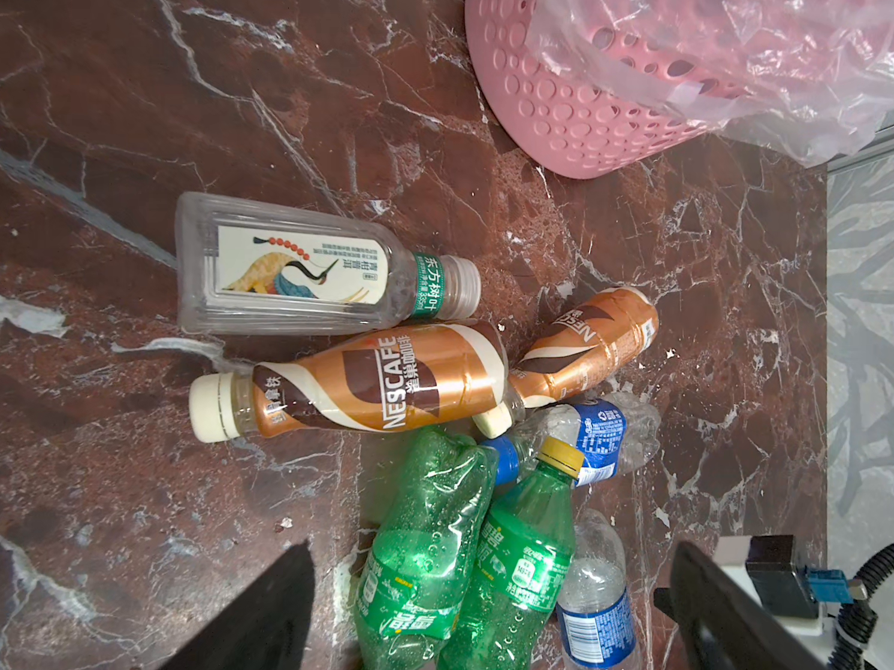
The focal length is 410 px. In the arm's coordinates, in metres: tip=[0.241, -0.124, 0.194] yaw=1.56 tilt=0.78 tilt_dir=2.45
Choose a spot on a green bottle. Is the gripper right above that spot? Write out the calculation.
Green bottle: at (419, 563)
Going straight down, the gripper lands at: (326, 458)
Error right in the image ≈ 0.039 m
Error up in the image ≈ -0.049 m
Image right, in the arm's axes = (cos(yaw), sin(yaw)) = (cos(1.56), sin(1.56)) = (0.011, 1.000)
Image up, in the arm's axes = (-sin(yaw), cos(yaw)) = (-1.000, 0.011)
Move = error right × image right + error up × image up = 0.039 × (0.011, 1.000) + (-0.049) × (-1.000, 0.011) = (0.049, 0.038) m
New position = tip + move = (0.241, -0.124) + (0.049, 0.038) = (0.290, -0.086) m
Length of the move = √(0.049² + 0.038²) = 0.062 m
Lined up (within 0.02 m)? 0.062 ≥ 0.02, so no
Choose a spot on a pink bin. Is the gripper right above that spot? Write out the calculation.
Pink bin: at (583, 132)
Going straight down, the gripper lands at: (326, 458)
Error right in the image ≈ 0.156 m
Error up in the image ≈ 0.216 m
Image right, in the arm's axes = (cos(yaw), sin(yaw)) = (cos(1.56), sin(1.56)) = (0.011, 1.000)
Image up, in the arm's axes = (-sin(yaw), cos(yaw)) = (-1.000, 0.011)
Move = error right × image right + error up × image up = 0.156 × (0.011, 1.000) + 0.216 × (-1.000, 0.011) = (-0.214, 0.158) m
New position = tip + move = (0.241, -0.124) + (-0.214, 0.158) = (0.027, 0.034) m
Length of the move = √((-0.214)² + 0.158²) = 0.266 m
Lined up (within 0.02 m)? 0.266 ≥ 0.02, so no
